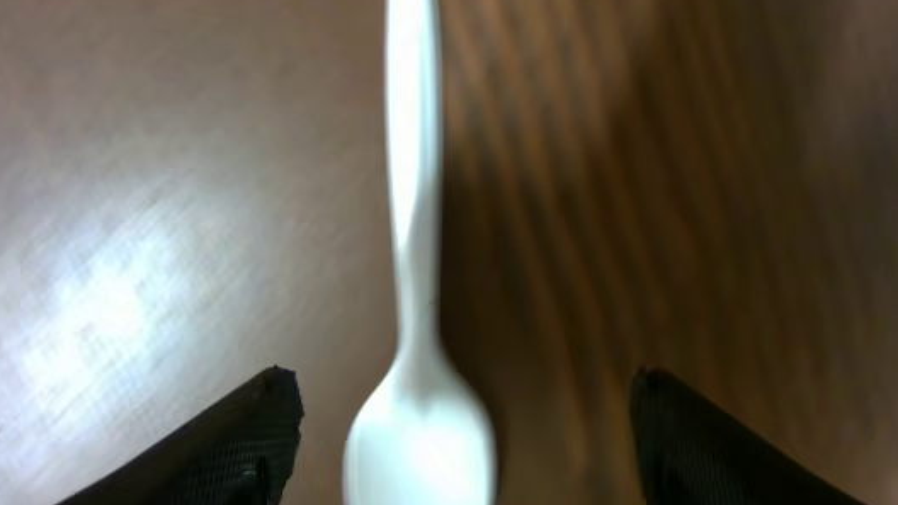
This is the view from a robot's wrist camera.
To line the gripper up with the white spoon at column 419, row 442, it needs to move 1.0 cm to the left.
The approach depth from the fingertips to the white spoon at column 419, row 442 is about 3.3 cm.
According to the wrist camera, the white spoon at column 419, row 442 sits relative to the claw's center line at 5.0 cm down.
